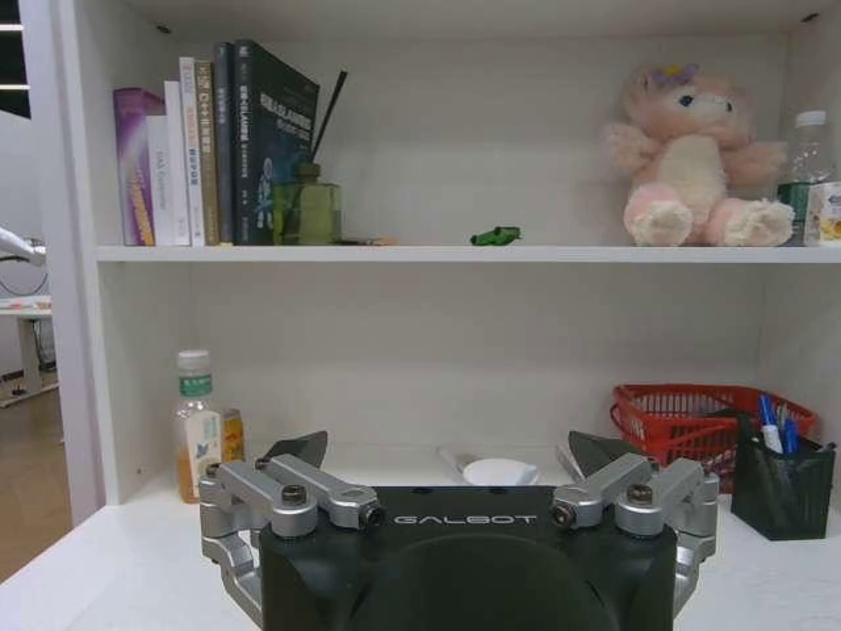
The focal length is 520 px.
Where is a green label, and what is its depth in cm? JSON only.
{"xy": [191, 387], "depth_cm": 69.3}
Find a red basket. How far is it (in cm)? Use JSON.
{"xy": [670, 420], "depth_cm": 70.5}
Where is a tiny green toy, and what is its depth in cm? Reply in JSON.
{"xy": [503, 235], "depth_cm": 74.8}
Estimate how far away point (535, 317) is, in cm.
87.7
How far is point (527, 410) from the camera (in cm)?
90.1
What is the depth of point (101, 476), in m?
0.957
